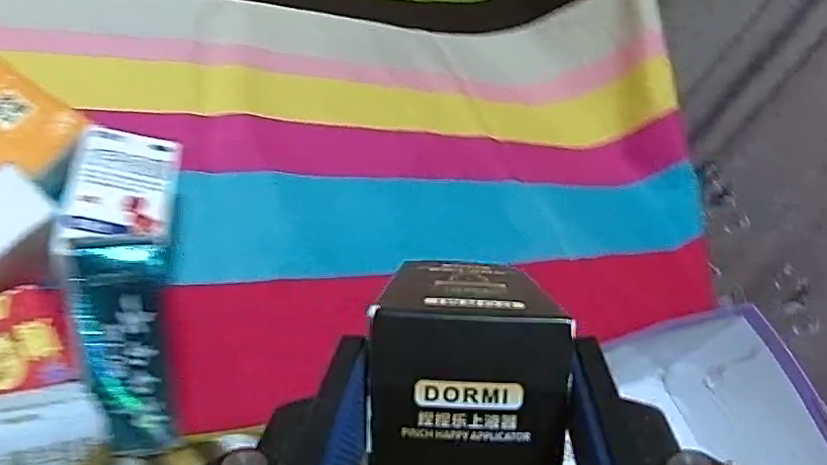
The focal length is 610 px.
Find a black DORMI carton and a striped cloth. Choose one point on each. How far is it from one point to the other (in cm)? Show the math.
Black DORMI carton: at (469, 350), depth: about 10.7 cm
Striped cloth: at (392, 33), depth: about 46.7 cm
Difference across the image: about 16.8 cm
Depth difference = 46.7 - 10.7 = 36.0 cm
Total distance = sqrt(difference across the image^2 + depth difference^2) = sqrt(16.8^2 + 36.0^2) = 39.7 cm
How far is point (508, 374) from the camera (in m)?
0.11
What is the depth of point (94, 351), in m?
0.16
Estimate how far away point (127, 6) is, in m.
0.33
